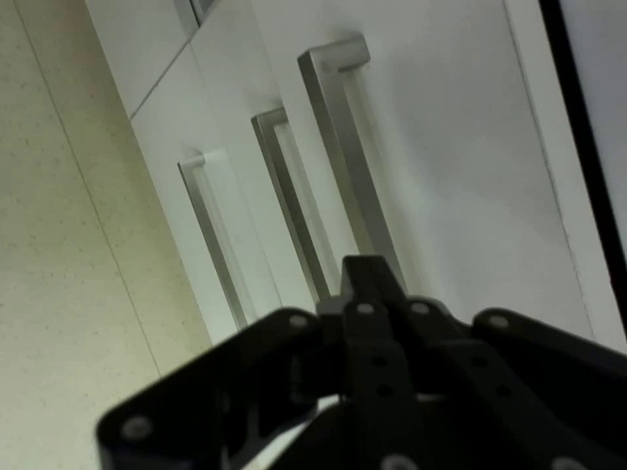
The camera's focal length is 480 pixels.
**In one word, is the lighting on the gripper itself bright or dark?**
Dark

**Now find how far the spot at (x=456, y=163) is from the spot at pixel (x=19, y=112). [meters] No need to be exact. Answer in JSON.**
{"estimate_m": 0.82}

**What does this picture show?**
A black robotic gripper is in front of white drawers with metal bar handles, beside a pale speckled floor.

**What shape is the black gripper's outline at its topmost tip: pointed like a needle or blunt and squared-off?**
Blunt and squared-off

